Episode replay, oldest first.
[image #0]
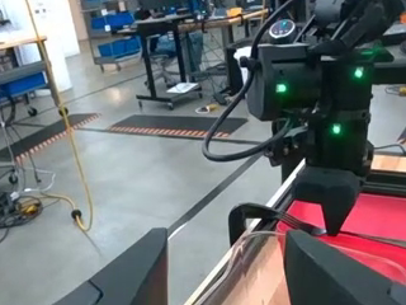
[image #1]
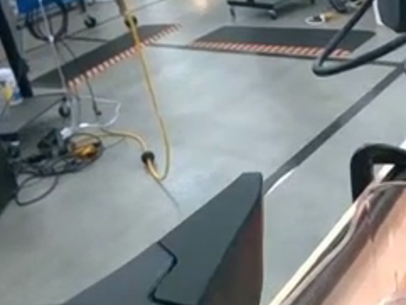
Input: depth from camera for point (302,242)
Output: 1.88 m
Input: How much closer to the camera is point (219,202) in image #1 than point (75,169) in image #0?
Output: 3.17 m
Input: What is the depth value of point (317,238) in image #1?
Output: 1.86 m
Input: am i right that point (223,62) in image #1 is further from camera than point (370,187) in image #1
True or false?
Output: True
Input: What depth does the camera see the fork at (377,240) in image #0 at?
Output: 0.55 m
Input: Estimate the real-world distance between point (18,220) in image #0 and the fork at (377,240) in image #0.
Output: 2.50 m
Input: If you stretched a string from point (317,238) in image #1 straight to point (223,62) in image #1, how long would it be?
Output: 2.06 m
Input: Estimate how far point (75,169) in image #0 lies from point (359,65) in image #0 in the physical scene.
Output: 3.08 m
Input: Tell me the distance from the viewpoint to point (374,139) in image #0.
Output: 2.99 m
